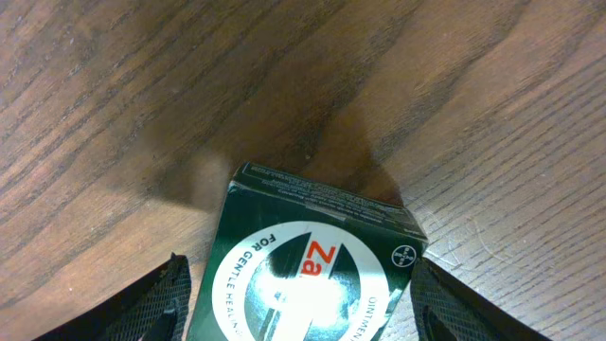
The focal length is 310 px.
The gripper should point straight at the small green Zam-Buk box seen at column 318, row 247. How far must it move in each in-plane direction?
right: 6 millimetres / up: 12 millimetres
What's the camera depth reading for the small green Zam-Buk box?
92 millimetres
